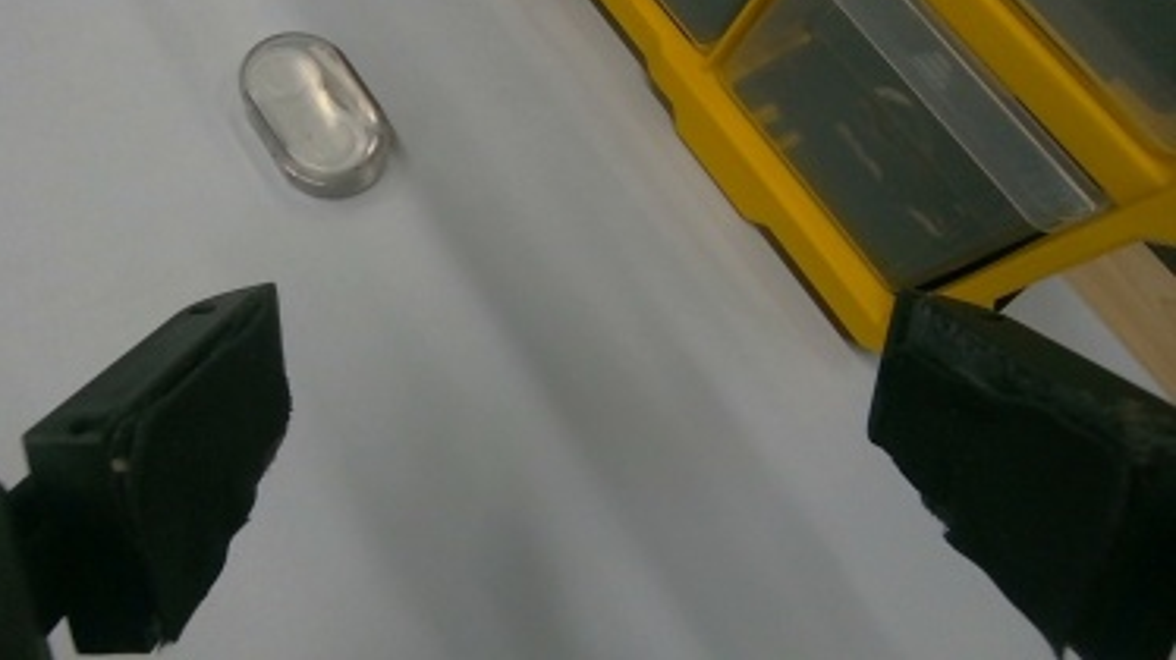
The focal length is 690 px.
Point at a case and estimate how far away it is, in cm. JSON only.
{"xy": [316, 111], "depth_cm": 24.2}
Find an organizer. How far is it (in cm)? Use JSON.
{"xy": [721, 95], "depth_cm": 28.0}
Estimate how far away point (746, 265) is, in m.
0.283
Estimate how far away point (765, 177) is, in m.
0.271
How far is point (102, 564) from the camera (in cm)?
6.1
